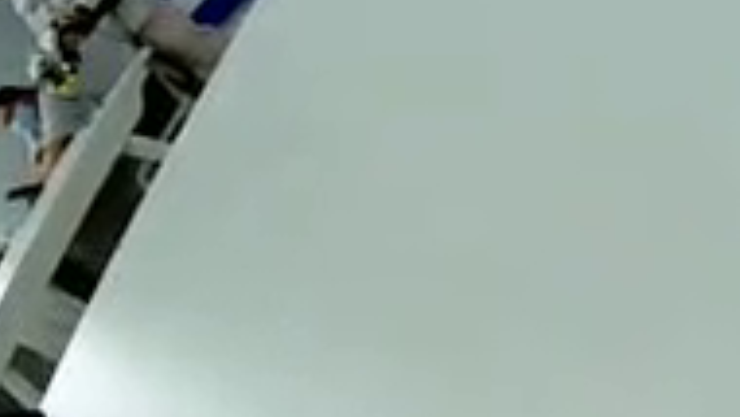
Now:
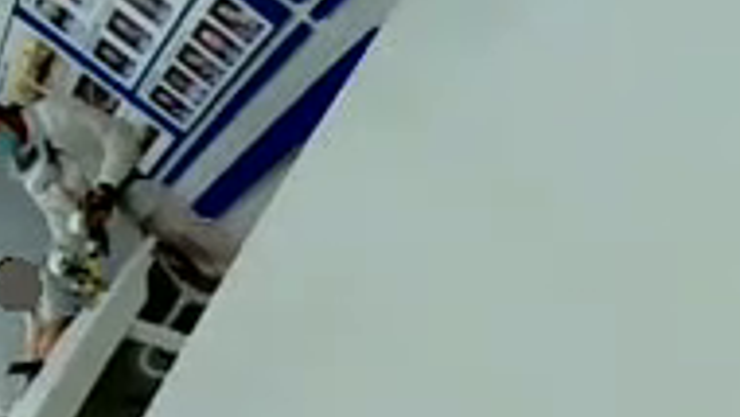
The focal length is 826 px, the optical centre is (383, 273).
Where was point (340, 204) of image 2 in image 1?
out of view
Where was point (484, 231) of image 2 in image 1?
[494, 11]
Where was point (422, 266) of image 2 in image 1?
[417, 57]
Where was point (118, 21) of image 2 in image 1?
out of view
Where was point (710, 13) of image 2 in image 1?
out of view
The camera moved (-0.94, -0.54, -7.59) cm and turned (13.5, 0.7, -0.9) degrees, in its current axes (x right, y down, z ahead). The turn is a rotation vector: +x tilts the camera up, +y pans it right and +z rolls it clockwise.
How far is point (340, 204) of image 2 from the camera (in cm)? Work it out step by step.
Match in image 1: out of view, so can't triangulate
Depth ≈ 64.3 cm
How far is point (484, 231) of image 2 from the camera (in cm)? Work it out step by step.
Match in image 1: (494, 11)
Lens distortion: too large to triangulate
Depth ≈ 37.5 cm
